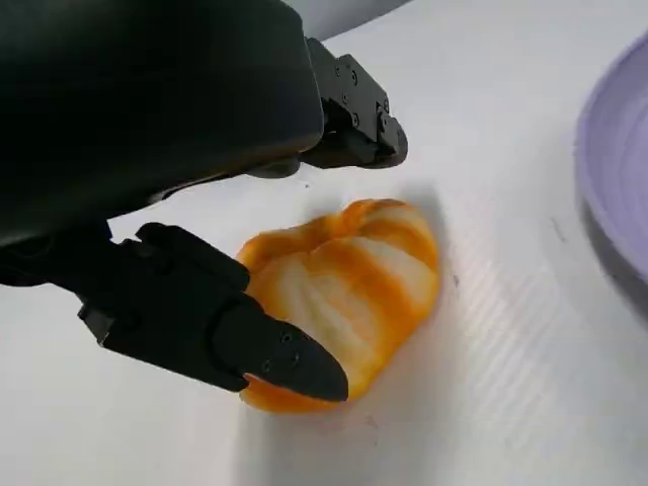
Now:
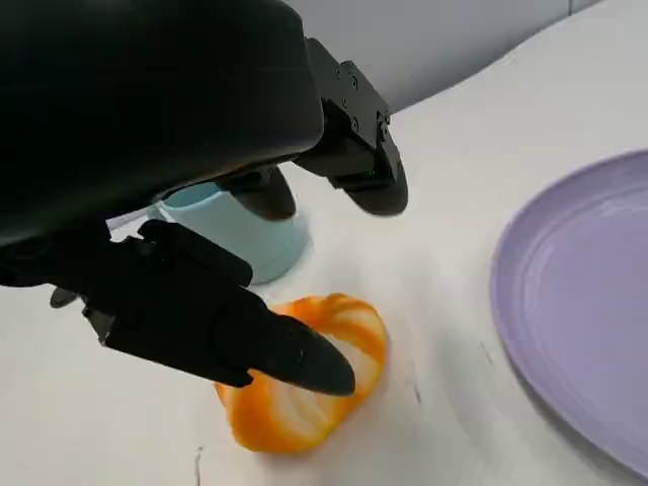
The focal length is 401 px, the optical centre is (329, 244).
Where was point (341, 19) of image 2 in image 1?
out of view
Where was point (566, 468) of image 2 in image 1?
out of view
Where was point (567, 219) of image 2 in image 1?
out of view
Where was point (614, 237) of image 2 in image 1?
out of view
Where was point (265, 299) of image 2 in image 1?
[303, 172]
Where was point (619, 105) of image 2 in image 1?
out of view
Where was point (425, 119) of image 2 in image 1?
out of view
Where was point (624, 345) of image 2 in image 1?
out of view
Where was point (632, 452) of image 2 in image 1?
out of view
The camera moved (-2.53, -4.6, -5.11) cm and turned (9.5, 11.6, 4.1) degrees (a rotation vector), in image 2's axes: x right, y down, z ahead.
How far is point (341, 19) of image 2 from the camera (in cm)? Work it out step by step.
Match in image 1: out of view, so can't triangulate
Depth by eye: about 43.5 cm
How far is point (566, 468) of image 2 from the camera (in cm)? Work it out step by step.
Match in image 1: out of view, so can't triangulate
Depth by eye: about 18.0 cm
